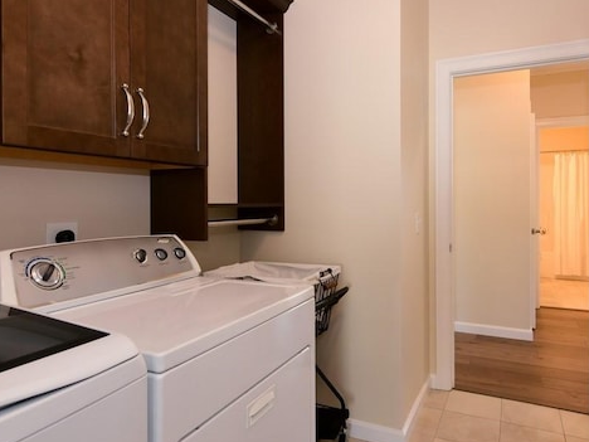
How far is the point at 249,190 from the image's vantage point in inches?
91.6

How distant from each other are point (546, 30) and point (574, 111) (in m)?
2.54

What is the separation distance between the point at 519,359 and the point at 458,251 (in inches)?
42.8

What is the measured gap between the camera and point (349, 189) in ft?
6.92

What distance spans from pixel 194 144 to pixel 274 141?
71cm

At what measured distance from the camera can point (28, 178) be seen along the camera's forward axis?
1380mm

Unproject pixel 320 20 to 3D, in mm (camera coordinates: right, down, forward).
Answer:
(138, -1044, 2156)

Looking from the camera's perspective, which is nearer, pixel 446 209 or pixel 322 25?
pixel 322 25

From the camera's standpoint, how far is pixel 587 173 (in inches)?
242

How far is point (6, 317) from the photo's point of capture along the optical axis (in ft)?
3.00

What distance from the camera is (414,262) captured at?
233 centimetres

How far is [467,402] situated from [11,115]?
2.67 m

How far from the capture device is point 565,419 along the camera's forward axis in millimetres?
2252

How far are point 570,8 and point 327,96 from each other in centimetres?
156

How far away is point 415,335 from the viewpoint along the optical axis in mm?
2373

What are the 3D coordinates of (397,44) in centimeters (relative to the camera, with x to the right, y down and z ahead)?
(50, -86, 199)

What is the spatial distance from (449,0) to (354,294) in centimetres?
201

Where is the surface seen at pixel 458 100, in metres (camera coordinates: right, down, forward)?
(1.52, -1.12, 3.74)

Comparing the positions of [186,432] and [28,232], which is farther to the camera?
[28,232]

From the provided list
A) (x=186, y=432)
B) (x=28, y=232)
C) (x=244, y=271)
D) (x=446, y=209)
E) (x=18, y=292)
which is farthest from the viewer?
(x=446, y=209)

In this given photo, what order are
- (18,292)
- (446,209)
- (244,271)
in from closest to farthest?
1. (18,292)
2. (244,271)
3. (446,209)

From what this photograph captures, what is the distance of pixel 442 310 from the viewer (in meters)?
2.71

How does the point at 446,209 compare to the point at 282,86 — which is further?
the point at 446,209
